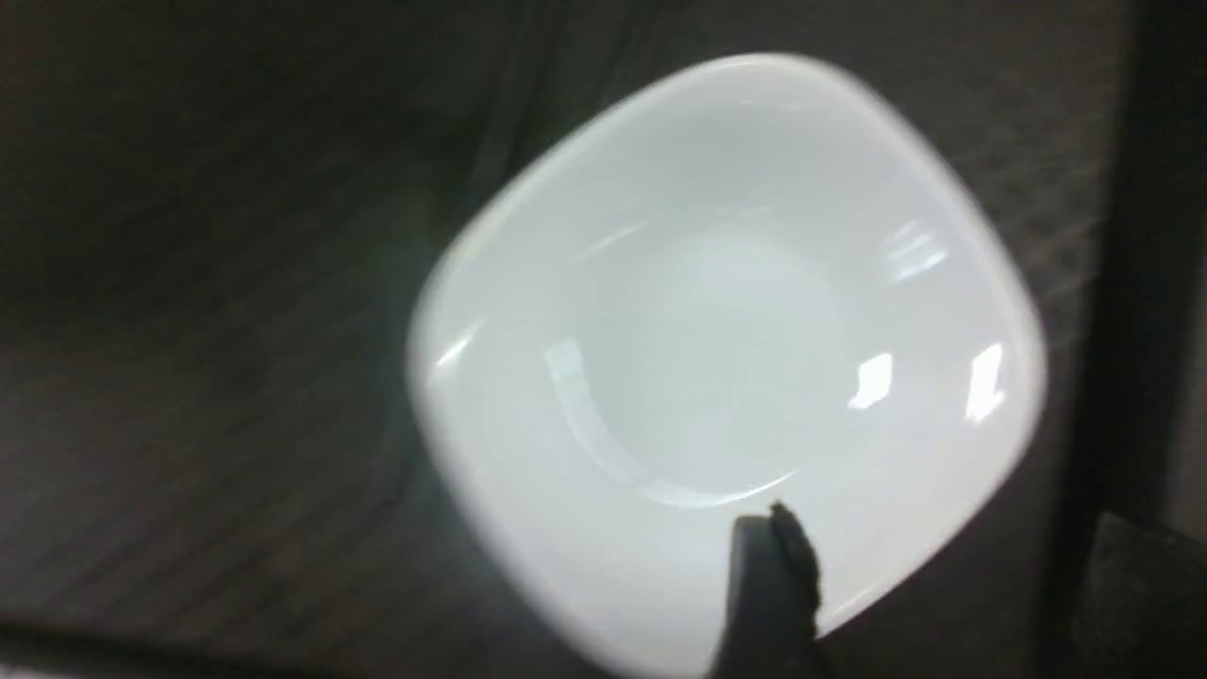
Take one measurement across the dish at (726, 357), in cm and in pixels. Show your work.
Physical size: about 14.3 cm
Opposite edges: (480, 537), (970, 196)
Size in pixels = sqrt((970 - 480)^2 + (537 - 196)^2) = 597 px
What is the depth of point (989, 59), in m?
0.24
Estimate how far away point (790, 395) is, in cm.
23.1
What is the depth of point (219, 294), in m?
0.25
